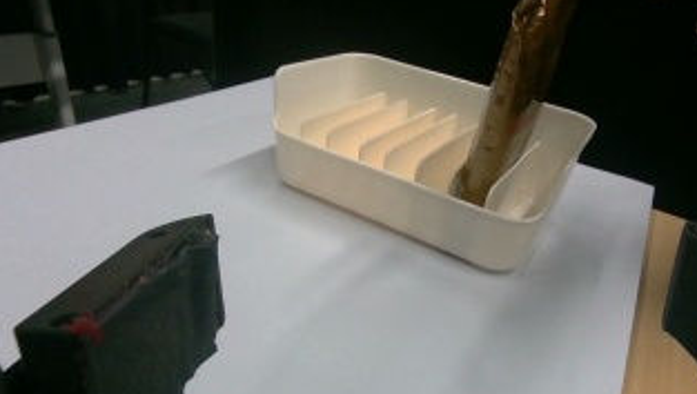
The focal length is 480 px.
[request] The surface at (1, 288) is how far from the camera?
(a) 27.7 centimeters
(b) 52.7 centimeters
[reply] (a) 27.7 centimeters
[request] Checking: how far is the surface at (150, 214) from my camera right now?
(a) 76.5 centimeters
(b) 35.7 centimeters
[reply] (b) 35.7 centimeters
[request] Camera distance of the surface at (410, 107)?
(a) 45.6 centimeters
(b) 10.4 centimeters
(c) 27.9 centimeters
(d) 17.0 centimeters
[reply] (a) 45.6 centimeters
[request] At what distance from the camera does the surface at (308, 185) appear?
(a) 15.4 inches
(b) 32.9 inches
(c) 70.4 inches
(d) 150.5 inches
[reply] (a) 15.4 inches
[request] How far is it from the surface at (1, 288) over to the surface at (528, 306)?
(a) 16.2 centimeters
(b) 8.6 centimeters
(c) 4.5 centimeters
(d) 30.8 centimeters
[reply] (d) 30.8 centimeters
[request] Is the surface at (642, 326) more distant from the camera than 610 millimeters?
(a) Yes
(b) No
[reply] (b) No
